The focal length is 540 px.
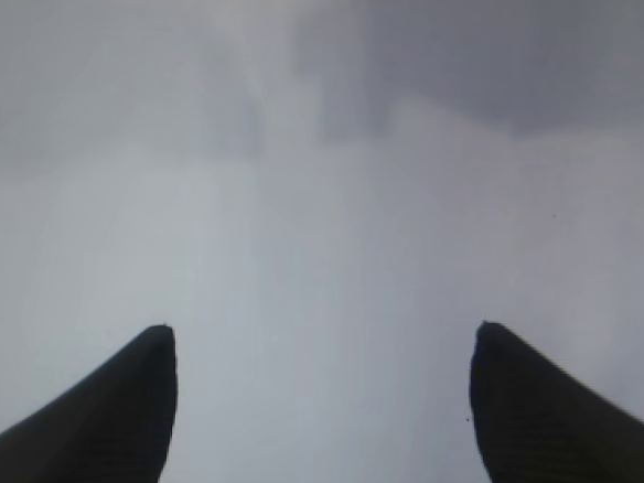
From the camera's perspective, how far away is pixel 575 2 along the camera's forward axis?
20.8 centimetres

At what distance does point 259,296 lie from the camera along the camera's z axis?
236mm

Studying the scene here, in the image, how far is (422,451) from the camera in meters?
0.264

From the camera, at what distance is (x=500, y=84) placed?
216mm

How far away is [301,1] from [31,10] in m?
0.100

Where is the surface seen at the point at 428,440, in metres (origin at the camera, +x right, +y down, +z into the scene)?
(0.050, 0.094, 0.263)

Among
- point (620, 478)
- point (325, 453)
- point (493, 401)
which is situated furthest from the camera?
point (325, 453)

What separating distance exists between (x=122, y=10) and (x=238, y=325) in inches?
5.31

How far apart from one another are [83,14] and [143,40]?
0.91 inches

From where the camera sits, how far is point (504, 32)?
21.0 centimetres

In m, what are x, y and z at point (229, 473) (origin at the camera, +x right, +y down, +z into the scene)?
(-0.043, 0.109, 0.261)

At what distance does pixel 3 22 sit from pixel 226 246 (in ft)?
0.387

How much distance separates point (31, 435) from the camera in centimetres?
7.8

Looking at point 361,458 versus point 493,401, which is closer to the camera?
point 493,401

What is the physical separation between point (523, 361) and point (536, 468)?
0.018 meters

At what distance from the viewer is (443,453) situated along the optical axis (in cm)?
26.5

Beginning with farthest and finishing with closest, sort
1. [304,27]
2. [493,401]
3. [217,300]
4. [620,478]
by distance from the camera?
[217,300], [304,27], [493,401], [620,478]

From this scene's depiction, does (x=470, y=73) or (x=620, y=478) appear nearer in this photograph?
(x=620, y=478)

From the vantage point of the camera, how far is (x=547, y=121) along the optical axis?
0.221 meters

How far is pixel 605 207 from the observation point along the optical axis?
233mm

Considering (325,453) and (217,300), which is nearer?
(217,300)

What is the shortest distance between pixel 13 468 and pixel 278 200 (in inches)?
6.42

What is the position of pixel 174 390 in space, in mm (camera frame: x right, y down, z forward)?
(-32, 33, 120)
